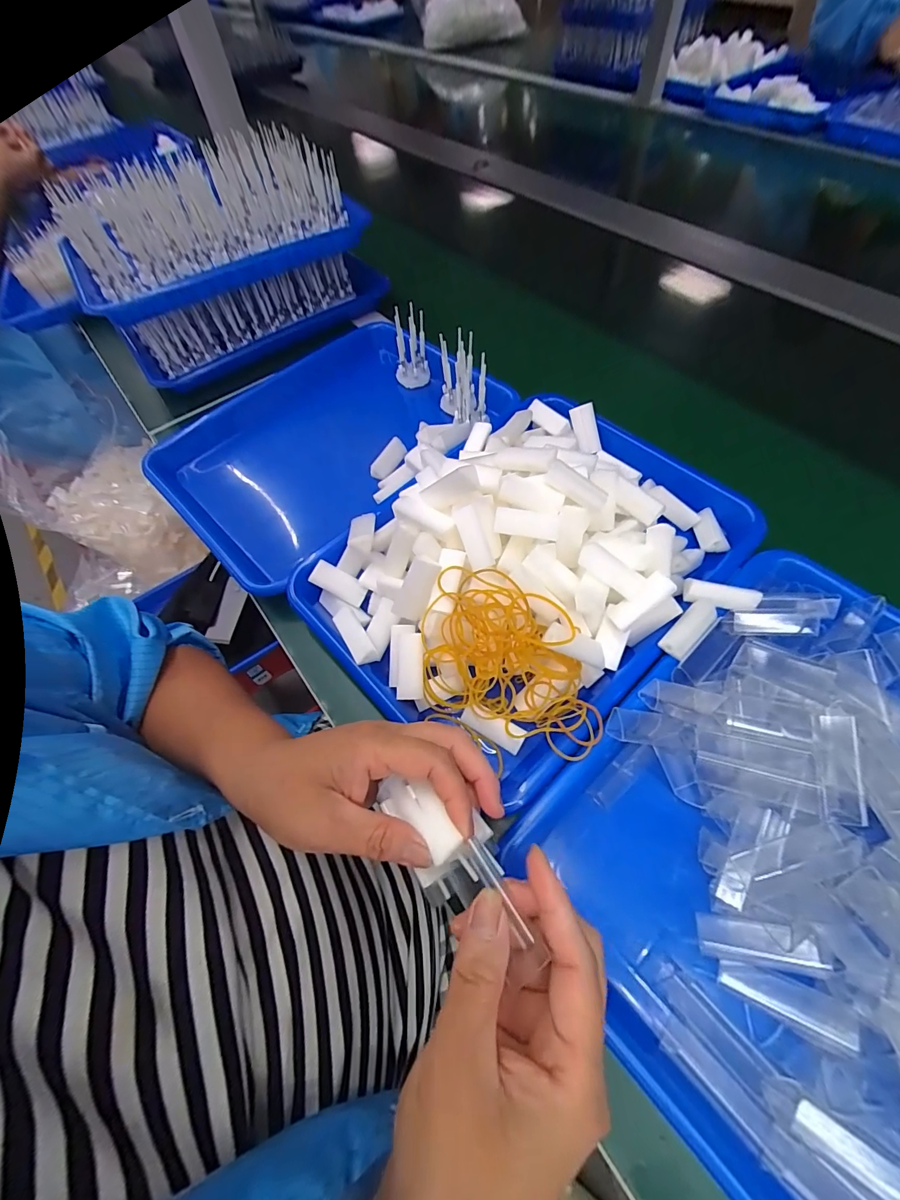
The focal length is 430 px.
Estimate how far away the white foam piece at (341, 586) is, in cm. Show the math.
Opposite edges: (313, 569), (365, 598)
Real span ≈ 4.8 cm
Span in the image = √((365 − 313)² + (598 − 569)²) = 60 px
Distance from the camera = focal length × real span ÷ span in the image = 430 × 4.8 ÷ 60 = 34.4 cm
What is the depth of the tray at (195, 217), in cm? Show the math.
Opposite edges: (66, 264), (338, 178)
Real span ≈ 32.6 cm
Span in the image = √((338 − 66)² + (264 − 178)²) = 285 px
Distance from the camera = focal length × real span ÷ span in the image = 430 × 32.6 ÷ 285 = 49.2 cm
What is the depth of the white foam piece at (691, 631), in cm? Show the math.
Opposite edges: (711, 605), (668, 654)
Real span ≈ 4.6 cm
Span in the image = √((711 − 668)² + (654 − 605)²) = 65 px
Distance from the camera = focal length × real span ÷ span in the image = 430 × 4.6 ÷ 65 = 30.4 cm
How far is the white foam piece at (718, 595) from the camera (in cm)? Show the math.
Opposite edges: (682, 589), (759, 603)
Real span ≈ 5.6 cm
Span in the image = √((759 − 682)² + (603 − 589)²) = 78 px
Distance from the camera = focal length × real span ÷ span in the image = 430 × 5.6 ÷ 78 = 30.9 cm
